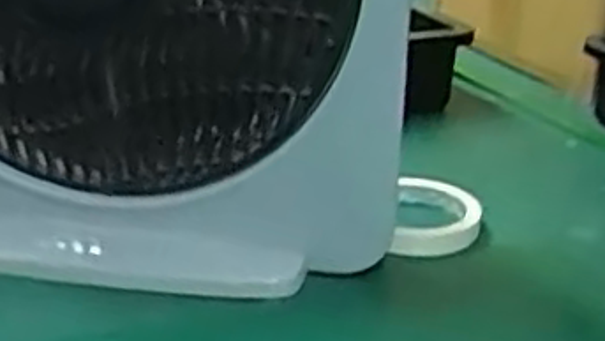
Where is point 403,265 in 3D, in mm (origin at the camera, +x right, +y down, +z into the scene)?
(68, 64, 718)

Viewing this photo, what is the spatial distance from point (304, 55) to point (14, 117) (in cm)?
18.6

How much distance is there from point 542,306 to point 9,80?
363 mm

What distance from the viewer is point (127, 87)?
2.143ft

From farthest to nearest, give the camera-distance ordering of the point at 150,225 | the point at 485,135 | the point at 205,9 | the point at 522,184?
the point at 485,135
the point at 522,184
the point at 150,225
the point at 205,9

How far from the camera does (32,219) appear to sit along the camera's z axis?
70.7 cm

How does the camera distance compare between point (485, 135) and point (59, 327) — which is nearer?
point (59, 327)

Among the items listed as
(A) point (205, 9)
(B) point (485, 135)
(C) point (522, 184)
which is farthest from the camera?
(B) point (485, 135)

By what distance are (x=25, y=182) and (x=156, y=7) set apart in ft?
0.522

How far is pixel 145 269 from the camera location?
675 millimetres

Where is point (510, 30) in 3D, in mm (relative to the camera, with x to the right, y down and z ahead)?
(247, -165, 1264)

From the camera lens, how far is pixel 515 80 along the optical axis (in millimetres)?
1074

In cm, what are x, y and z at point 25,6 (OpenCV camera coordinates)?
(-16.2, -9.6, 64.0)

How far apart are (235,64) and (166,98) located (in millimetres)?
51

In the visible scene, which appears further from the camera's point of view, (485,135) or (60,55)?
(485,135)

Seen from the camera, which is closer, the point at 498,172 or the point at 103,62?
the point at 103,62

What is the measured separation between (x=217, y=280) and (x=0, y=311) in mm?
131

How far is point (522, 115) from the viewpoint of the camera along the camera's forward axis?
0.994 m

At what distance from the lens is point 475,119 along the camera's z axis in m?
1.028

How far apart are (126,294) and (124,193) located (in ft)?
0.220

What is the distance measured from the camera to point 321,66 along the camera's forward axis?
664mm

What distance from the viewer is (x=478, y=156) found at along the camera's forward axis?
2.986ft

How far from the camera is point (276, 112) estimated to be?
2.122 feet
